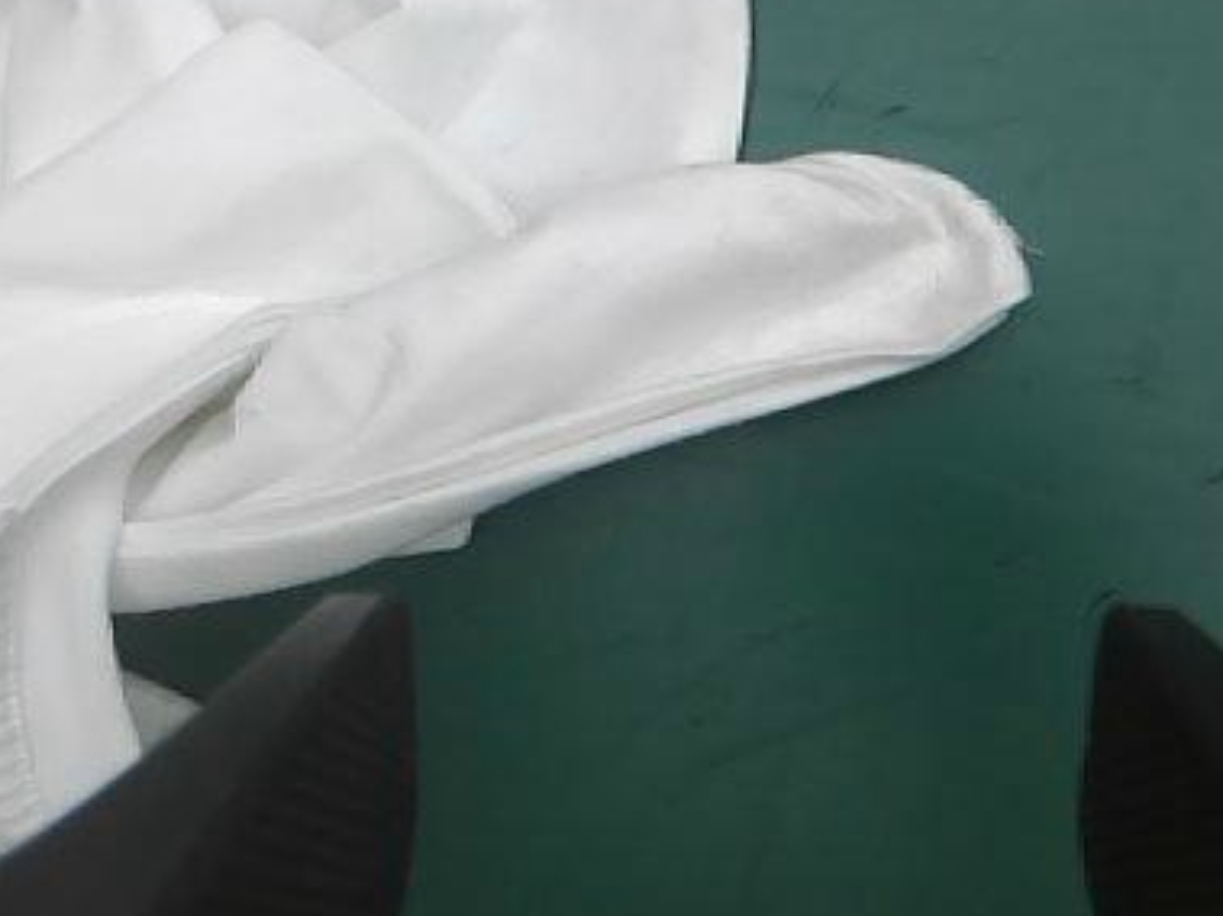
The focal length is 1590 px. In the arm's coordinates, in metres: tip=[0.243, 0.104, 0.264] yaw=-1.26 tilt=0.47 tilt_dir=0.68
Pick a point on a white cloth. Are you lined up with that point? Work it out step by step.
White cloth: pixel (230, 185)
Spot straight below the gripper: (905, 537)
Gap right in the image ≈ -0.134 m
Gap up in the image ≈ 0.065 m
Image right, in the arm's axes = (cos(yaw), sin(yaw)) = (cos(-1.26), sin(-1.26)) = (0.306, -0.952)
Image up, in the arm's axes = (-sin(yaw), cos(yaw)) = (0.952, 0.306)
Move = gap right · image right + gap up · image up = -0.134 · (0.306, -0.952) + 0.065 · (0.952, 0.306) = (0.021, 0.147) m
New position = tip + move = (0.243, 0.104) + (0.021, 0.147) = (0.264, 0.251) m
Length of the move = √(0.021² + 0.147²) = 0.148 m
Lined up (within 0.02 m)? 0.148 ≥ 0.02, so no
